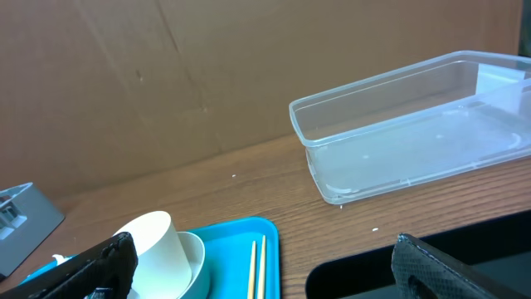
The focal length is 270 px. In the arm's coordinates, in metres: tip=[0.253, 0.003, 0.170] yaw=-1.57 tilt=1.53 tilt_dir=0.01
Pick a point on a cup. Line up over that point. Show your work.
Cup: at (163, 272)
Spot straight below the gripper: below the image
Gap right in the image ≈ -0.151 m
Gap up in the image ≈ 0.121 m
Image right, in the arm's axes = (cos(yaw), sin(yaw)) = (cos(-1.57), sin(-1.57)) = (0.001, -1.000)
Image up, in the arm's axes = (-sin(yaw), cos(yaw)) = (1.000, 0.001)
Move = gap right * image right + gap up * image up = -0.151 * (0.001, -1.000) + 0.121 * (1.000, 0.001) = (0.121, 0.151) m
Target = tip + move = (0.253, 0.003) + (0.121, 0.151) = (0.374, 0.154) m
Length of the move = sqrt(0.121^2 + 0.151^2) = 0.193 m
Lined up before moving (within 0.02 m)? 0.193 >= 0.02, so no
